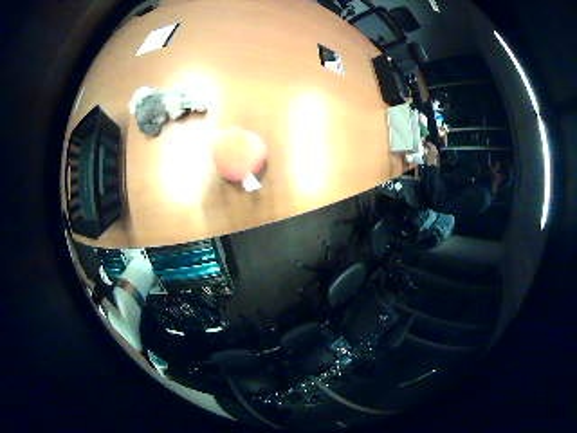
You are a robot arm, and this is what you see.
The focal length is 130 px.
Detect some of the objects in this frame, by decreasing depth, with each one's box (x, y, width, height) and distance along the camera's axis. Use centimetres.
1. black office chair: [370, 218, 28, 44], 134.7 cm
2. black office chair: [326, 262, 40, 47], 107.9 cm
3. white paper: [325, 56, 19, 20], 54.3 cm
4. white paper: [242, 173, 19, 20], 27.3 cm
5. pink round object: [213, 128, 54, 54], 26.0 cm

